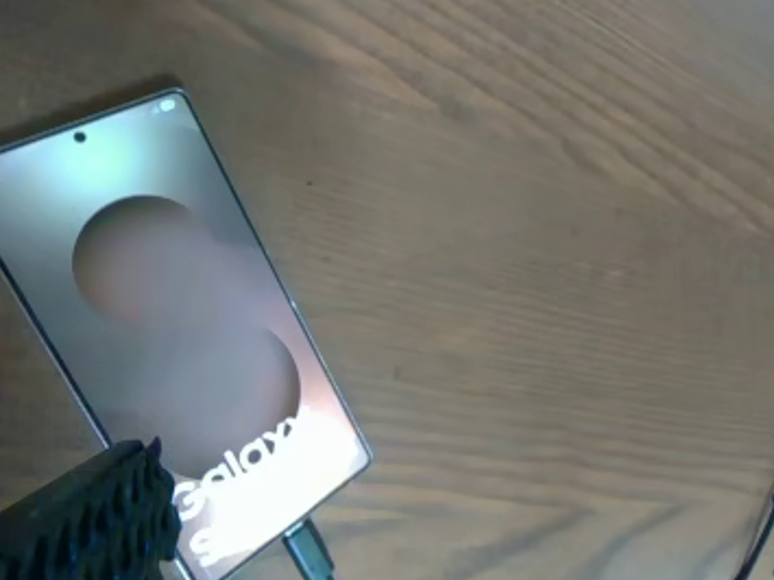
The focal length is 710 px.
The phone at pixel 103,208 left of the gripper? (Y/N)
Y.
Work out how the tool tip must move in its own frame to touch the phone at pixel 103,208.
128 mm to the left / 22 mm down / 141 mm forward.
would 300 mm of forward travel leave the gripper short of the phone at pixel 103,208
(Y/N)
N.
